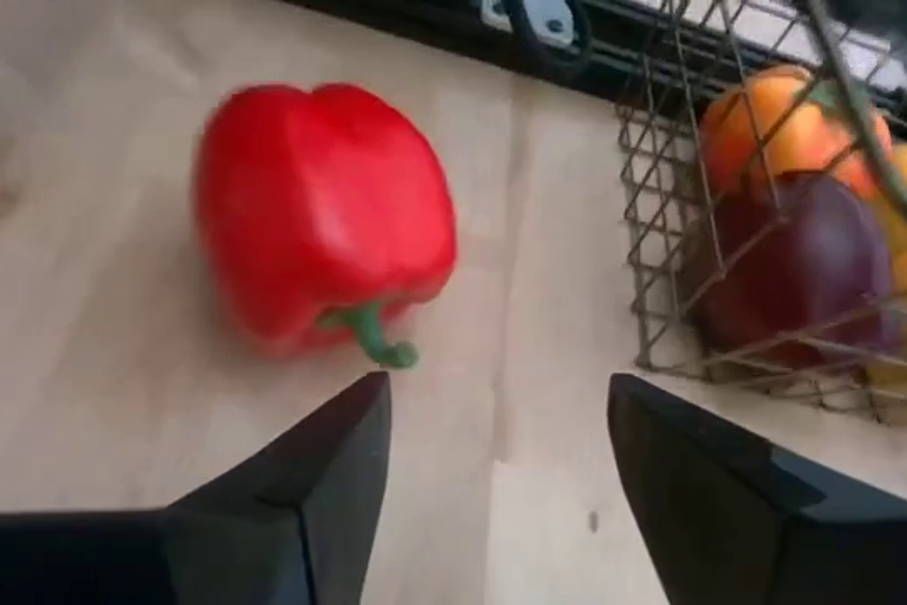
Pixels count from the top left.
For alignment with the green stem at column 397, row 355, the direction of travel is left.
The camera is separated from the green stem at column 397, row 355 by 16.0 centimetres.
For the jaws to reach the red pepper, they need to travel 4.3 centimetres to the left, 3.0 centimetres up and 4.3 centimetres forward.
